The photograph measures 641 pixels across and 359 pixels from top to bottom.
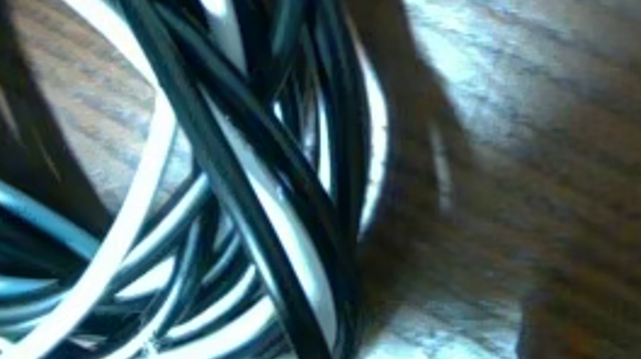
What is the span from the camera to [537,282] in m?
0.095

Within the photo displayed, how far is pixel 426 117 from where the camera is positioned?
0.311 ft

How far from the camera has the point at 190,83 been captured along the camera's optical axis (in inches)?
3.41

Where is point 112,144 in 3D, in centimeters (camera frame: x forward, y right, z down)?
(11.5, -3.0, -0.5)

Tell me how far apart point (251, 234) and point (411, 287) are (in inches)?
1.02

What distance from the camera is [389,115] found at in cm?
9.7

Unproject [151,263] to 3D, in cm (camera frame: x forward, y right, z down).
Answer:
(10.5, -2.2, 1.1)

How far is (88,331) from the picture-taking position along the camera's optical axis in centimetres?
11.4

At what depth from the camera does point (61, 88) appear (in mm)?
116

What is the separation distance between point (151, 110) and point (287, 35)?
30 mm

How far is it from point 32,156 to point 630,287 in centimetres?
8.7

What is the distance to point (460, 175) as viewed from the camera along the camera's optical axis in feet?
0.312

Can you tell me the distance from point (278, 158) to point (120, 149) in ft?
0.117

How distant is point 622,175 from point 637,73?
0.011 meters

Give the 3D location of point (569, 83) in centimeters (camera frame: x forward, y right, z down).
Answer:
(8.7, 2.8, -1.1)

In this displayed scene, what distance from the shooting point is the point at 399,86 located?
0.095m

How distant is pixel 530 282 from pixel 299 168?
0.032 m

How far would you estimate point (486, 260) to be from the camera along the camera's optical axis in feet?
0.317
